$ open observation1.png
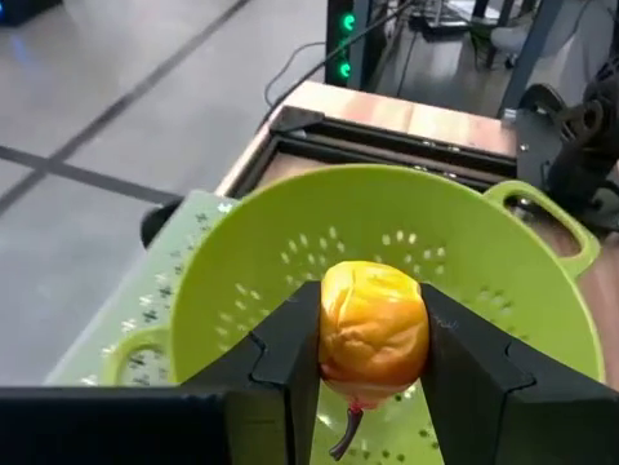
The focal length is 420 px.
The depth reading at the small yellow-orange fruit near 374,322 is 9 cm.
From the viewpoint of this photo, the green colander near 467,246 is 20 cm away.
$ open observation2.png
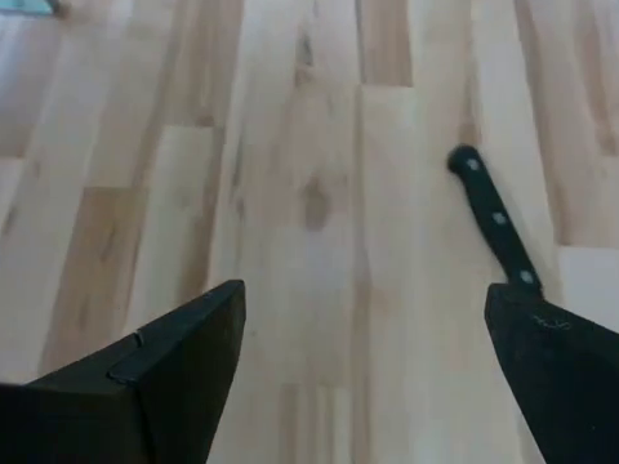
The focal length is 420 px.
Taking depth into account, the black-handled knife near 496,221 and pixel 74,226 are 27 cm apart.
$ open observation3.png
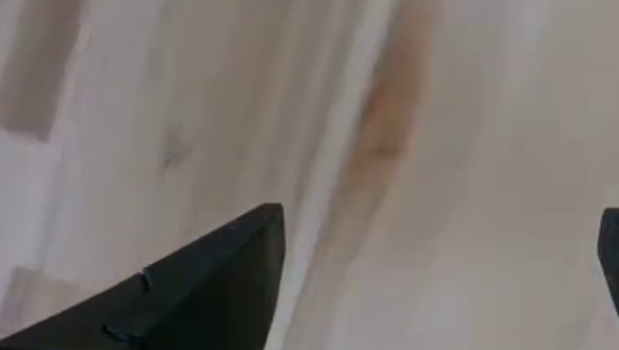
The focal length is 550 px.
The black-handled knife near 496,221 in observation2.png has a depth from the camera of 26 cm.
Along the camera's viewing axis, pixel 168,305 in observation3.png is 7 cm out.
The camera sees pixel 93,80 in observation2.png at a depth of 31 cm.
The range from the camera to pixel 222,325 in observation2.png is 9 cm.
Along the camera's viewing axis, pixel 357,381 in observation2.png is 23 cm out.
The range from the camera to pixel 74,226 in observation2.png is 27 cm.
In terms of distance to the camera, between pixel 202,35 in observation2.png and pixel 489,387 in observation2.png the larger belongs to pixel 202,35 in observation2.png.
